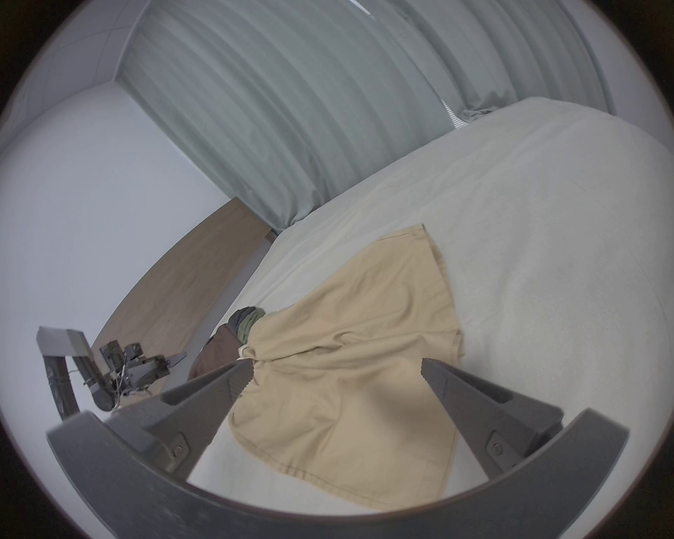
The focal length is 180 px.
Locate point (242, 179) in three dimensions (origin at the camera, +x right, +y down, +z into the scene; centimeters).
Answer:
(-70.1, -67.7, 118.3)

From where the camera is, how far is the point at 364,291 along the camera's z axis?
29.3cm

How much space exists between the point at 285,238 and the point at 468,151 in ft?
3.481

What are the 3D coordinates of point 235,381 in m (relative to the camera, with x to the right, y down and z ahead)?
(-0.050, 0.055, 0.074)

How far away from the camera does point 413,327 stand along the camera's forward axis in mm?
218

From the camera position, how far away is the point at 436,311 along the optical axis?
205 mm

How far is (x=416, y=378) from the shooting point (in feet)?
0.564

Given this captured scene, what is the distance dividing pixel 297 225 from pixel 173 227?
32.68 inches

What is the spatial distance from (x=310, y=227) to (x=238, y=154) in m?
0.796

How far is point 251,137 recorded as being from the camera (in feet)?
3.127

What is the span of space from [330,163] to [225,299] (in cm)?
105.2

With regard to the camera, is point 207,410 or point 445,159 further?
point 445,159

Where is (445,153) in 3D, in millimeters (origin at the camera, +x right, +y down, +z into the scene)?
(406, -432, 543)

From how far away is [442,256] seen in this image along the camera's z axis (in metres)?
0.268

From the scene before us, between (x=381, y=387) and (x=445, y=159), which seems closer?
(x=381, y=387)

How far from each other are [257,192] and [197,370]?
47.94 inches

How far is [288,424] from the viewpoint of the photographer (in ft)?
0.753

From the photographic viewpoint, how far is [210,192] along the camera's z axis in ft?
3.877

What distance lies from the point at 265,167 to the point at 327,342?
1270 mm

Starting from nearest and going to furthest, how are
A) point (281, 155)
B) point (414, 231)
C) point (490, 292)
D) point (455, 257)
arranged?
point (490, 292) → point (455, 257) → point (414, 231) → point (281, 155)

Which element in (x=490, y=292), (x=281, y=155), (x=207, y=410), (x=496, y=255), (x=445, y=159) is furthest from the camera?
(x=281, y=155)

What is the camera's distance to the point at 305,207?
1256 millimetres

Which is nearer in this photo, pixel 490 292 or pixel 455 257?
pixel 490 292
